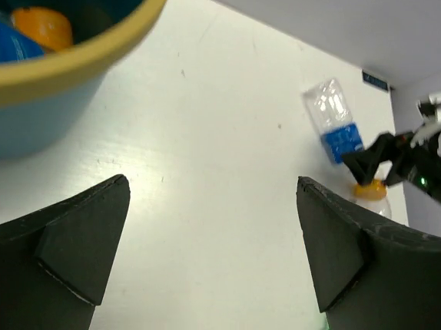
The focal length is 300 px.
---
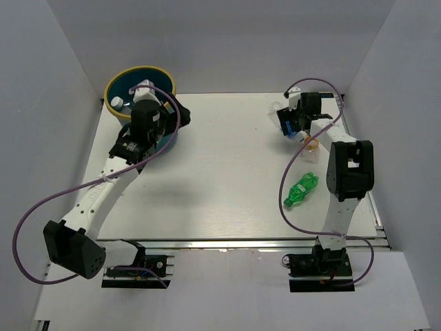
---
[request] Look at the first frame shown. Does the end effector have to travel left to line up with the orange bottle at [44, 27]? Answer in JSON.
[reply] {"estimate": true}
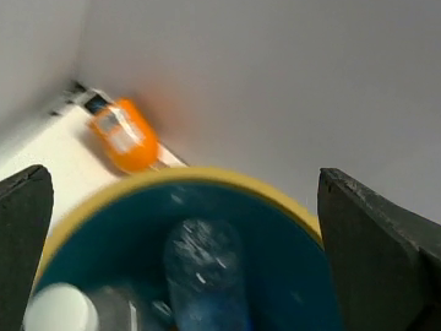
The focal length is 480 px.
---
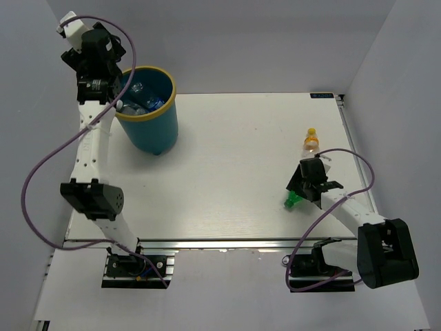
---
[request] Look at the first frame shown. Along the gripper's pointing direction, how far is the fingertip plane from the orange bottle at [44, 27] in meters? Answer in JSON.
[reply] {"estimate_m": 0.223}
